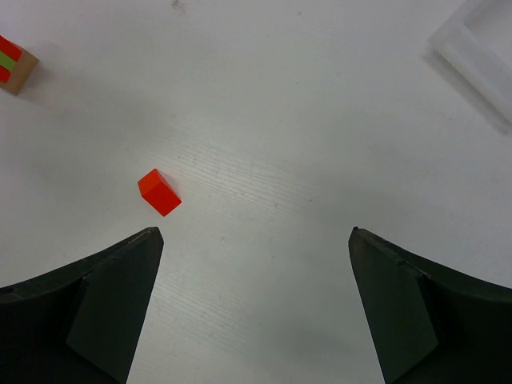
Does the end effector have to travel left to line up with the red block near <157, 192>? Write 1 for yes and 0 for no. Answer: 1
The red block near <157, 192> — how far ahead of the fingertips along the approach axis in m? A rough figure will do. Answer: About 0.12 metres
